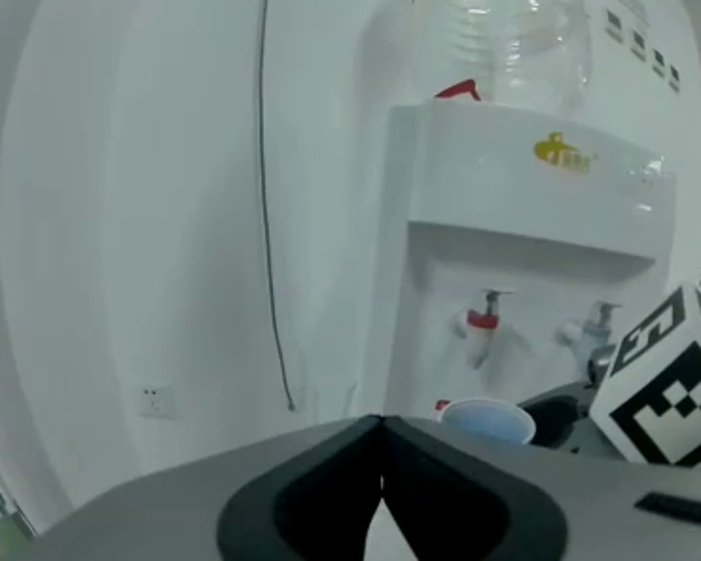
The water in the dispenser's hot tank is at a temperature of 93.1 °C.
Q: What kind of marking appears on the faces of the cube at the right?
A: The cube bears black-and-white square marker patterns.
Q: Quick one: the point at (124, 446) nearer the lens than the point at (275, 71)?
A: No.
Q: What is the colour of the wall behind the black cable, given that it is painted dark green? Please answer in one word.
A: White
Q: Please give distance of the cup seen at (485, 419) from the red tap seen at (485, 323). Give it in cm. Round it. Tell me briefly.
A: I get 9 centimetres.
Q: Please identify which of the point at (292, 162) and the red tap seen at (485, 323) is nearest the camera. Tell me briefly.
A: The closer one is the red tap seen at (485, 323).
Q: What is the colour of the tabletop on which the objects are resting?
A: Grey
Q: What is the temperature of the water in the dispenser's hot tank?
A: The water in the hot tank is at 93.1 °C.
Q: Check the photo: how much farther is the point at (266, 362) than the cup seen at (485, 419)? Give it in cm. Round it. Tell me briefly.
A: Just about 29 centimetres.
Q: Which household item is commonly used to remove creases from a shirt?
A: A clothes iron
